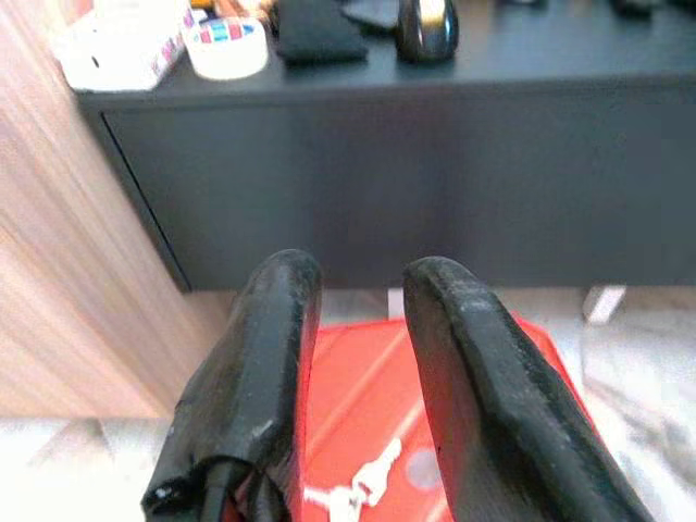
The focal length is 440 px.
Quick check: how far is the point at x=140, y=106 from the point at x=256, y=60?
(A) 0.21 metres
(B) 0.14 metres
(C) 0.32 metres
(B) 0.14 metres
Work out how far the point at x=624, y=404 is from the camera's viewpoint.
(A) 1.33 metres
(B) 0.79 metres
(B) 0.79 metres
Less than 0.2 metres between the lens and the point at x=561, y=103?
(A) No
(B) Yes
(A) No
